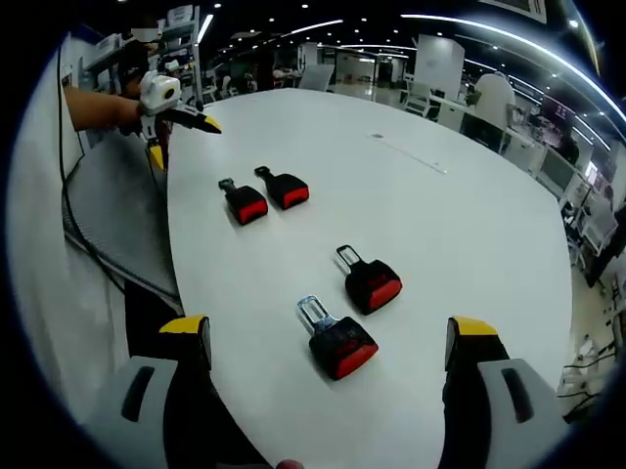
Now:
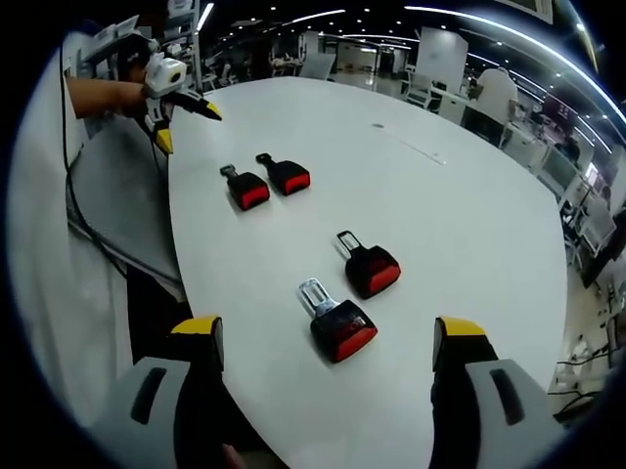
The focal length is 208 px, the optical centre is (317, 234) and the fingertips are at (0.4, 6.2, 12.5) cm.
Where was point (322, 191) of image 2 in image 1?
[321, 205]
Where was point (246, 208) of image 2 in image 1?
[245, 223]
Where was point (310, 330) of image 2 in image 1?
[309, 348]
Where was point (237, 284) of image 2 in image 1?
[235, 300]
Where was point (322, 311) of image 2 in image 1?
[321, 328]
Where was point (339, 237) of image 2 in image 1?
[339, 252]
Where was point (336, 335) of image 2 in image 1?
[335, 352]
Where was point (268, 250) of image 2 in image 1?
[267, 266]
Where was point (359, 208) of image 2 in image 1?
[358, 221]
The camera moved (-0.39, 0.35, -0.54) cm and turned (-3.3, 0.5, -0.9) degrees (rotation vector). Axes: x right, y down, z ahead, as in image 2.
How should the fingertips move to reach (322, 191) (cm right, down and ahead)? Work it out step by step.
In image 1: (321, 205)
Lens distortion: small
Without the rotation = (321, 205) rotated by (3.3, -0.5, 0.9) degrees = (320, 193)
Disparity in x = 320 - 322 = -2 px, too small to triangulate
Estimated depth ≈ 35.6 cm
Right of the camera = (x - centre x) × depth / focal length = (322 - 317) × 35.6 / 208 = 0.9 cm
Down from the camera = (y - centre y) × depth / focal length = (191 - 234) × 35.6 / 208 = -7.4 cm
Offset = (right, down, depth) - fingertips = (0.9, -7.4, 35.6) - (0.4, 6.2, 12.5) = (0.5, -13.6, 23.1) cm
Would the fingertips close on that exact spot? no
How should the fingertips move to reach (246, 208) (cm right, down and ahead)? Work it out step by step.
In image 1: (245, 223)
Lens distortion: small
Without the rotation = (245, 223) rotated by (3.3, -0.5, 0.9) degrees = (243, 210)
Disparity in x = 243 - 246 = -3 px, too small to triangulate
Estimated depth ≈ 30.6 cm
Right of the camera ≈ -10.9 cm
Down from the camera ≈ -4.0 cm
Offset = (right, down, depth) - fingertips = (-10.9, -4.0, 30.6) - (0.4, 6.2, 12.5) = (-11.3, -10.2, 18.1) cm
Would the fingertips close on that exact spot? no
